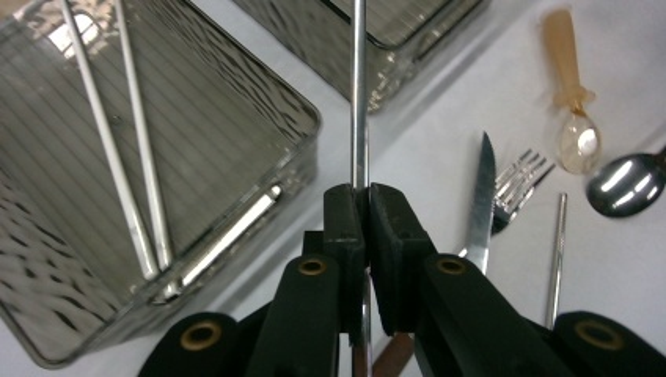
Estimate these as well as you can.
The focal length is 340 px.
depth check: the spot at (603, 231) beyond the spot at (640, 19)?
no
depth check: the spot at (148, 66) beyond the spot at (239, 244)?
yes
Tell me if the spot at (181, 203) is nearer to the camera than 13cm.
no
